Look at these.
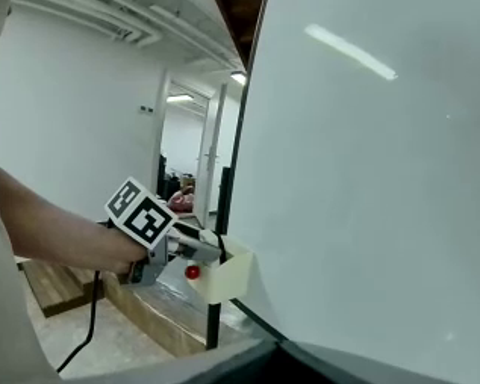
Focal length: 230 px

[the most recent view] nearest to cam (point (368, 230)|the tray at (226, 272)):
Point (368, 230).
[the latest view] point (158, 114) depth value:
3.08 m.
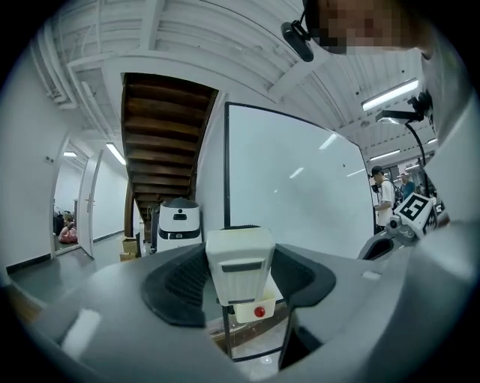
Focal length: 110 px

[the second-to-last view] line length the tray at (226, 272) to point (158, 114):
3.10 m.
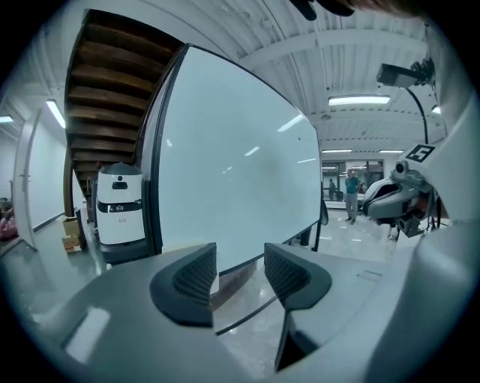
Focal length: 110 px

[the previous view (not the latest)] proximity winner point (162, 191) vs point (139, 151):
Point (139, 151).
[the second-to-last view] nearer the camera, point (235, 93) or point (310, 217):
Point (310, 217).
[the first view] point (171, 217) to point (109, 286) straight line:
1.77 m.
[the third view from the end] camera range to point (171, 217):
0.33 m.
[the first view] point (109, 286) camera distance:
1.64 m.
